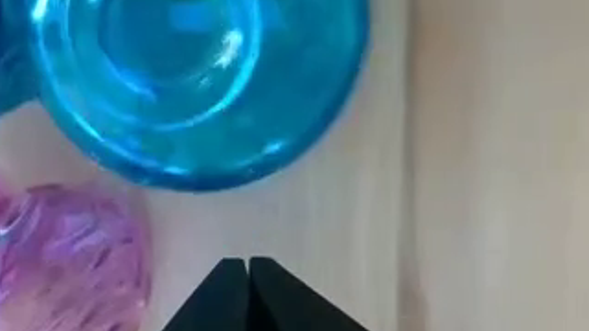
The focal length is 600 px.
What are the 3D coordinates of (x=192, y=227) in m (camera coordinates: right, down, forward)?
(-0.037, 0.022, 0.209)

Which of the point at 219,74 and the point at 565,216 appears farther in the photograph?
the point at 565,216

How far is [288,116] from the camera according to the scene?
4.47 inches

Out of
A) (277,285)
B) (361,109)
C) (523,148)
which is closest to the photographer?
(277,285)

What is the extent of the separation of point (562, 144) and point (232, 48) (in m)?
0.173

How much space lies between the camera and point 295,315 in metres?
0.081

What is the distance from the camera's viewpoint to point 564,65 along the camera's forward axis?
0.232m

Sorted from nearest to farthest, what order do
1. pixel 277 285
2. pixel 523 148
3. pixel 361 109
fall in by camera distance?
pixel 277 285
pixel 361 109
pixel 523 148

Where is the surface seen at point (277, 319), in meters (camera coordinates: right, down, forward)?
(-0.003, 0.021, 0.081)

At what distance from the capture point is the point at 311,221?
0.207 metres

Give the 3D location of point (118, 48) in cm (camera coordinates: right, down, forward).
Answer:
(-3.2, -2.2, 10.7)

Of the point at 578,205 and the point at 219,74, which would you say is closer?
the point at 219,74

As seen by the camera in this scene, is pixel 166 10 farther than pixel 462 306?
No

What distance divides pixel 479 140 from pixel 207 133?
155 mm

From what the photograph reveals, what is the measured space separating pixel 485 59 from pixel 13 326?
0.607ft

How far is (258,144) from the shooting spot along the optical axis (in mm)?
115

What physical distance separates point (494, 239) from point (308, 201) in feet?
0.292

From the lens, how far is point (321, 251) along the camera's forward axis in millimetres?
209

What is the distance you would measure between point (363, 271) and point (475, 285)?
0.223 ft

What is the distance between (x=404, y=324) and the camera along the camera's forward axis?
26.4 centimetres

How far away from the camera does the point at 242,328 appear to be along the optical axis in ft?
0.249

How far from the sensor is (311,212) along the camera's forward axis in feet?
0.675
